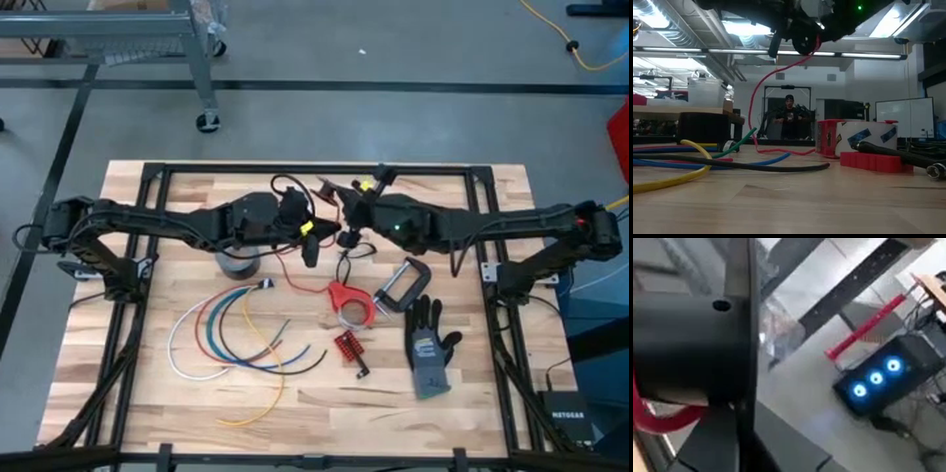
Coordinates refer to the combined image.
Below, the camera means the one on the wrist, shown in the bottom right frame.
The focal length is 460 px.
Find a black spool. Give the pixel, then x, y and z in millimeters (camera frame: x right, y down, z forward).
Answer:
[662,339], at (-32, -4, 111)

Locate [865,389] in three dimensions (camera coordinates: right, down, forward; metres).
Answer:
(0.399, 0.192, 2.663)

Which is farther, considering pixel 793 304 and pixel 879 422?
pixel 793 304

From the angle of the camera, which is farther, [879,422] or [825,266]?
[825,266]

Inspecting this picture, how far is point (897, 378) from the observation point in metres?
2.595

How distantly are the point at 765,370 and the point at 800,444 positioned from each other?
1.658 m

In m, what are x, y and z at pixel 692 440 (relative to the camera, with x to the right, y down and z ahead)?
(-0.017, 0.015, 0.079)

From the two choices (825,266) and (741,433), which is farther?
(825,266)

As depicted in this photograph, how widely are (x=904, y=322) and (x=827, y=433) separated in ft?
4.436

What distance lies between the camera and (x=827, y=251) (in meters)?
4.726

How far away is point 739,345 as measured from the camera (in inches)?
4.43

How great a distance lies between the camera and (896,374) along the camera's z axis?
2596mm

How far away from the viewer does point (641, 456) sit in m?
0.424

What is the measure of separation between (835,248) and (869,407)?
2.664 metres

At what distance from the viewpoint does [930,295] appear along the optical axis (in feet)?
9.150

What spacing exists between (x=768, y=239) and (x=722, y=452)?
12.289 ft

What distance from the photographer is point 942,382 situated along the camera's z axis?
3612mm

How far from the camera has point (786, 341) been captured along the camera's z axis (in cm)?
171.8
